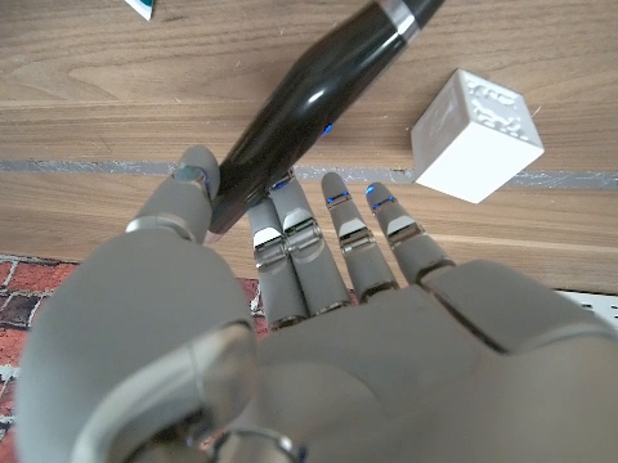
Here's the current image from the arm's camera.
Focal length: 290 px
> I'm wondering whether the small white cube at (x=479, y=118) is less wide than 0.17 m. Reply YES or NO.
YES
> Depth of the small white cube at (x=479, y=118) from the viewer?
178 mm
